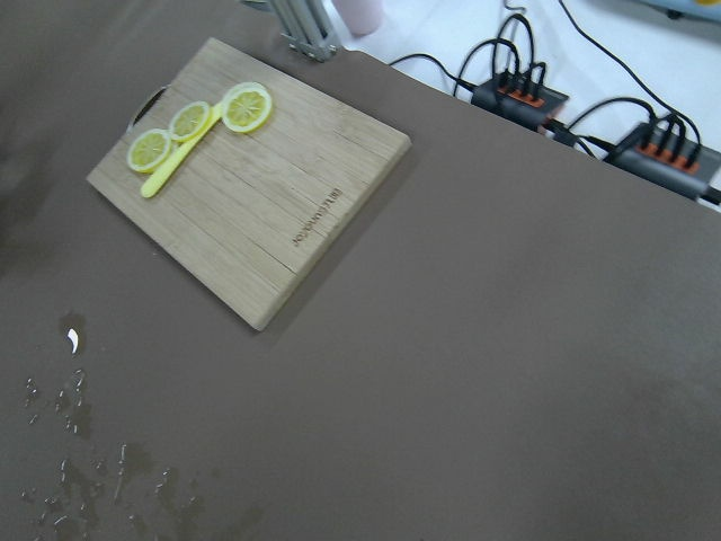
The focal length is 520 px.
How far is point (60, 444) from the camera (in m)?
0.53
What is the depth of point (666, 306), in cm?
40.0
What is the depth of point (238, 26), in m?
0.68
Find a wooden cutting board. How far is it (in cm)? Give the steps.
Location: (256, 203)
Endpoints: (172, 256), (308, 86)
Size in pixels = √((308 − 172)² + (256 − 86)²) = 218 px
True size ≈ 23.7 cm
Depth = focal length × true size / size in pixels = 520 × 23.7 / 218 = 56.5 cm
